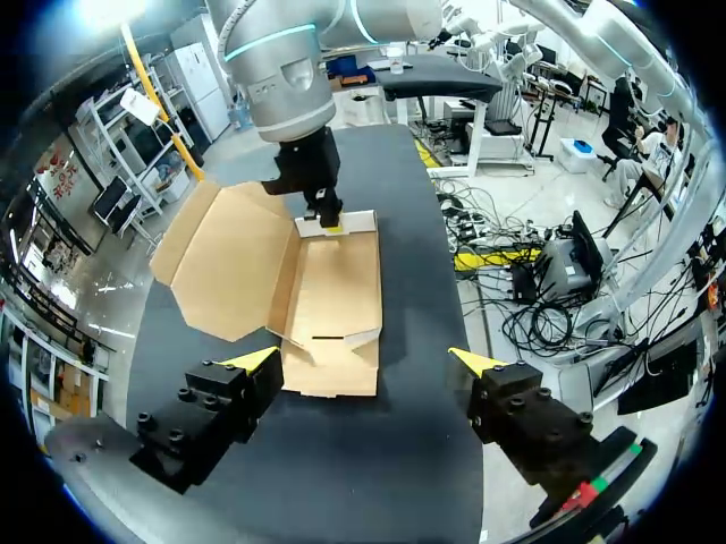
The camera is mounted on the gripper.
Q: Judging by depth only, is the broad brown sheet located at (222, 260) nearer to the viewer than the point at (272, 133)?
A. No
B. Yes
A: A.
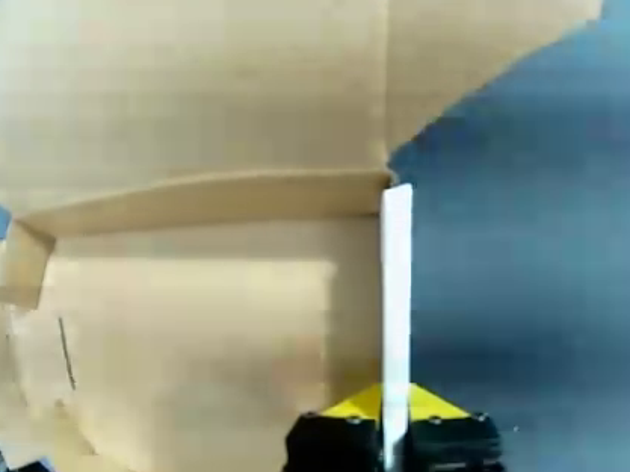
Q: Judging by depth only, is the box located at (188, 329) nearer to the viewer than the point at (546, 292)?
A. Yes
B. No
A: B.
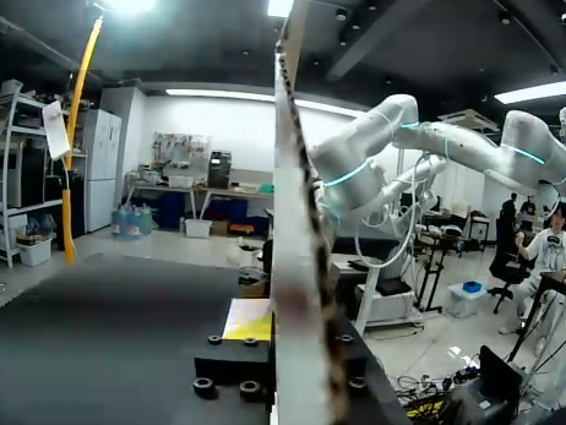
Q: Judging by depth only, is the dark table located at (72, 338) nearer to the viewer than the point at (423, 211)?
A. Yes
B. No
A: A.
